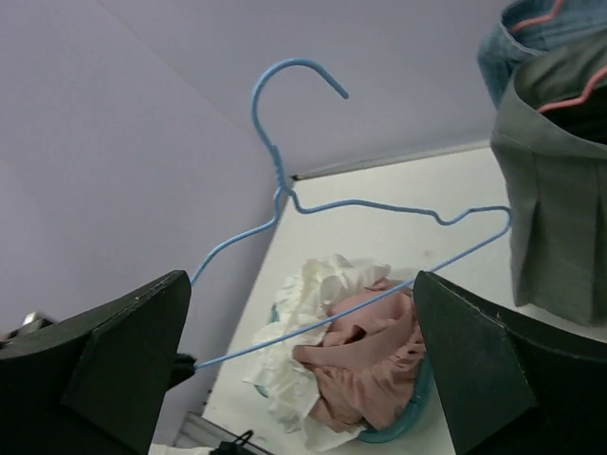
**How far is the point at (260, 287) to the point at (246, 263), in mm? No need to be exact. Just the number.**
95

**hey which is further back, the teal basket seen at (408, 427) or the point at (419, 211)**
point at (419, 211)

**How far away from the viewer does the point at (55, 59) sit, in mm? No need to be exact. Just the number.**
768

